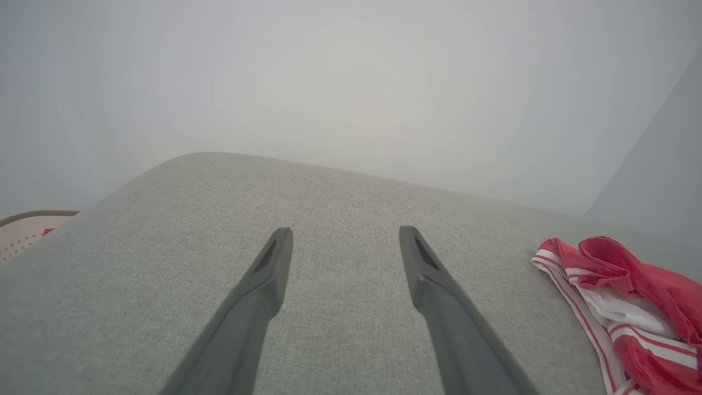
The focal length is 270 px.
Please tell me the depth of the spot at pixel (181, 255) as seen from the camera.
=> 0.257 m
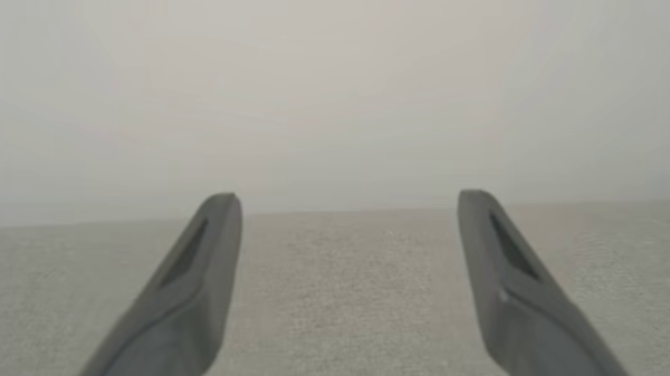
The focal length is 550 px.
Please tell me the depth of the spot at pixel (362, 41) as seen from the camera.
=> 0.581 m
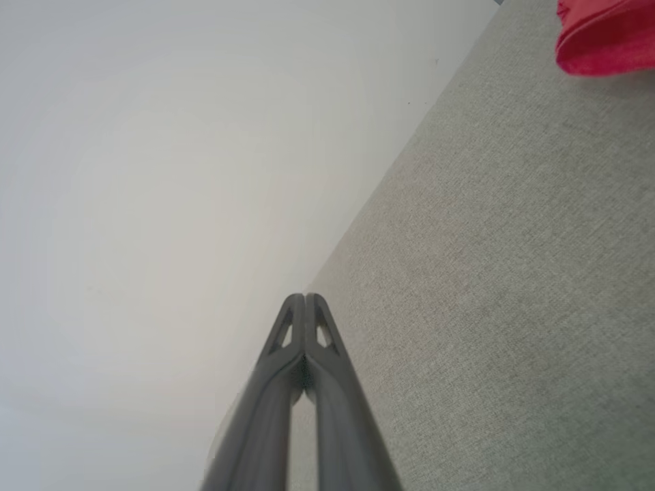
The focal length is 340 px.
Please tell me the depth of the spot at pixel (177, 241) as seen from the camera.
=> 0.642 m
